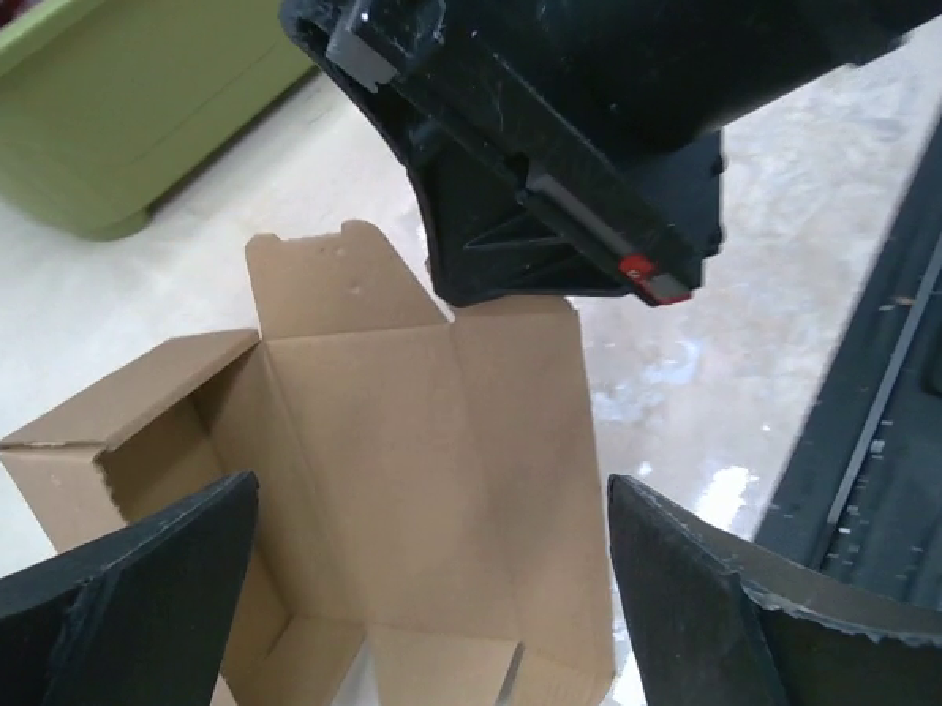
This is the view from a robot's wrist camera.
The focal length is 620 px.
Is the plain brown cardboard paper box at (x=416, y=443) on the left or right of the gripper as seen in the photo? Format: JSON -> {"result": "left"}
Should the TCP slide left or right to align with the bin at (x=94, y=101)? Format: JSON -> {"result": "left"}
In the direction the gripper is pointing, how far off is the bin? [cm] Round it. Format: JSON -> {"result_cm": 28}
